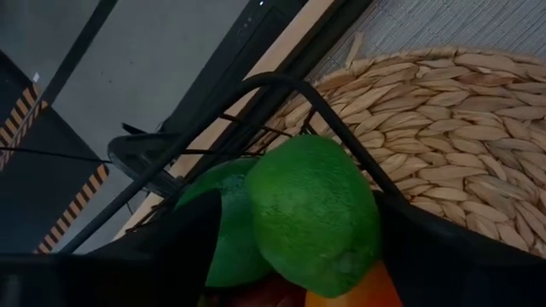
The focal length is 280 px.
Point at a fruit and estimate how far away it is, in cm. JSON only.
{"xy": [316, 212], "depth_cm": 8.3}
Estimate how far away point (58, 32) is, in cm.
127.5
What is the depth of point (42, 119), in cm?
134.9
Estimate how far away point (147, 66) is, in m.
1.195
